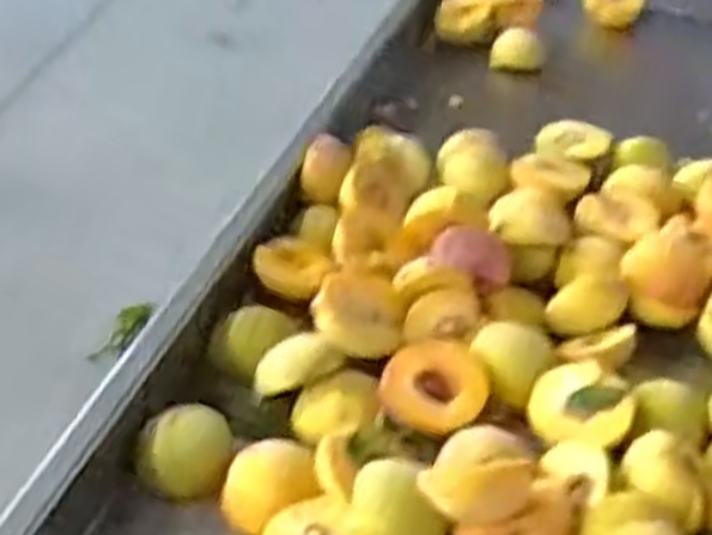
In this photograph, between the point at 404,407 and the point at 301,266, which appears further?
the point at 301,266

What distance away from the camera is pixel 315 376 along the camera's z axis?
2.523 ft

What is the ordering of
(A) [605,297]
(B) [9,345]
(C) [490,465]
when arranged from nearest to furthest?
1. (C) [490,465]
2. (A) [605,297]
3. (B) [9,345]

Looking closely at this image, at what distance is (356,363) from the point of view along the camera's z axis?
785 millimetres

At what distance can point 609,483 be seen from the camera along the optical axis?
0.640 metres

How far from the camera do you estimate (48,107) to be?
2.139 metres

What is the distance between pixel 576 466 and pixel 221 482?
0.231 meters

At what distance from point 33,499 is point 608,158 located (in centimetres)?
60.6

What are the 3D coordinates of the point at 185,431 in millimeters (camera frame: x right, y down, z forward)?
(-110, 106, 701)

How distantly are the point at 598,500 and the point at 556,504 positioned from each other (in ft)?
0.100

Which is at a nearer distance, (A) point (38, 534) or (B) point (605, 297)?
(A) point (38, 534)

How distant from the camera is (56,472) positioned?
644 mm

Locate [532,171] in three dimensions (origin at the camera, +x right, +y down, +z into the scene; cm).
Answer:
(15.7, -8.5, 97.1)

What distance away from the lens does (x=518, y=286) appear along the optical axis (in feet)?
2.845

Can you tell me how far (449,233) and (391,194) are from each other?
0.140 meters

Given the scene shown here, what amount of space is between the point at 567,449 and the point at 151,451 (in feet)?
0.871

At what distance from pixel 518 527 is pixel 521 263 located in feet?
0.938

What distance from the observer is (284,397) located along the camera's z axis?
771mm

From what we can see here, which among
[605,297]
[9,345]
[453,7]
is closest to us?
[605,297]

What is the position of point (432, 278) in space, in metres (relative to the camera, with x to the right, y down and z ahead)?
(0.057, 0.008, 0.808)

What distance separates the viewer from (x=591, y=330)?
0.802 meters

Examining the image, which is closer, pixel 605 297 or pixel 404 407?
pixel 404 407

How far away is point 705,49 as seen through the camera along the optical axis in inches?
57.63
